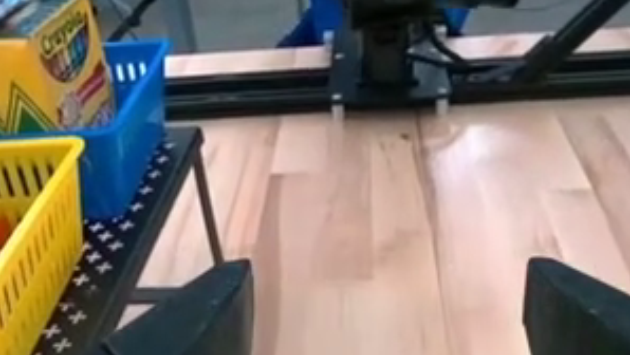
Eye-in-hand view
the spot at (168, 337) depth from viewpoint: 3 inches
the spot at (250, 36) depth from viewpoint: 108 inches
the spot at (491, 269) depth from viewpoint: 20 inches
